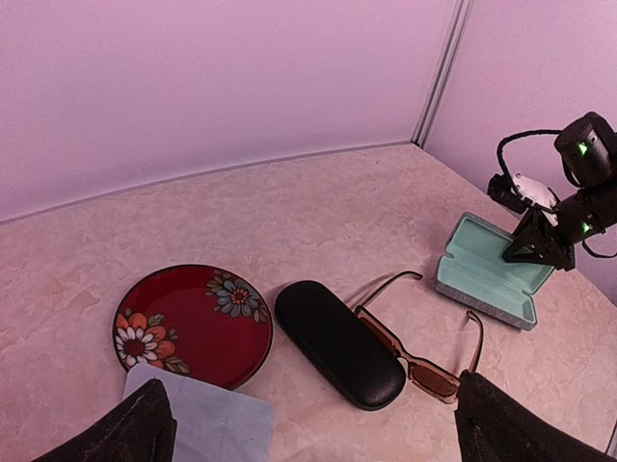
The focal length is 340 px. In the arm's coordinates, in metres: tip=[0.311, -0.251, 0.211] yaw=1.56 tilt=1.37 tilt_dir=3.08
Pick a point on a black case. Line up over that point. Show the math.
Black case: pixel (341, 346)
Going straight down, the gripper lands: below the picture
Gap right in the picture ≈ 0.063 m
Gap up in the picture ≈ 0.133 m
Picture right, in the arm's axes = (cos(yaw), sin(yaw)) = (cos(1.56), sin(1.56)) = (0.011, 1.000)
Picture up, in the arm's axes = (-sin(yaw), cos(yaw)) = (-1.000, 0.011)
Move = gap right · picture right + gap up · picture up = 0.063 · (0.011, 1.000) + 0.133 · (-1.000, 0.011) = (-0.132, 0.064) m
New position = tip + move = (0.311, -0.251) + (-0.132, 0.064) = (0.179, -0.187) m
Distance to move = √((-0.132)² + 0.064²) = 0.147 m
Already lined up (within 0.02 m)? 0.147 ≥ 0.02, so no
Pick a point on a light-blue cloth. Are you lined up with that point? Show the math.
Light-blue cloth: pixel (226, 425)
Going straight down, the gripper lands: below the picture
Gap right in the picture ≈ -0.037 m
Gap up in the picture ≈ 0.055 m
Picture right, in the arm's axes = (cos(yaw), sin(yaw)) = (cos(1.56), sin(1.56)) = (0.011, 1.000)
Picture up, in the arm's axes = (-sin(yaw), cos(yaw)) = (-1.000, 0.011)
Move = gap right · picture right + gap up · picture up = -0.037 · (0.011, 1.000) + 0.055 · (-1.000, 0.011) = (-0.055, -0.036) m
New position = tip + move = (0.311, -0.251) + (-0.055, -0.036) = (0.256, -0.287) m
Distance to move = √((-0.055)² + (-0.036)²) = 0.066 m
Lined up (within 0.02 m)? 0.066 ≥ 0.02, so no
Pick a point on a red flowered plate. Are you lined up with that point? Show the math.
Red flowered plate: pixel (196, 321)
Going straight down, the gripper lands: below the picture
Gap right in the picture ≈ -0.081 m
Gap up in the picture ≈ 0.158 m
Picture right, in the arm's axes = (cos(yaw), sin(yaw)) = (cos(1.56), sin(1.56)) = (0.011, 1.000)
Picture up, in the arm's axes = (-sin(yaw), cos(yaw)) = (-1.000, 0.011)
Move = gap right · picture right + gap up · picture up = -0.081 · (0.011, 1.000) + 0.158 · (-1.000, 0.011) = (-0.159, -0.079) m
New position = tip + move = (0.311, -0.251) + (-0.159, -0.079) = (0.152, -0.330) m
Distance to move = √((-0.159)² + (-0.079)²) = 0.178 m
Lined up (within 0.02 m)? 0.178 ≥ 0.02, so no
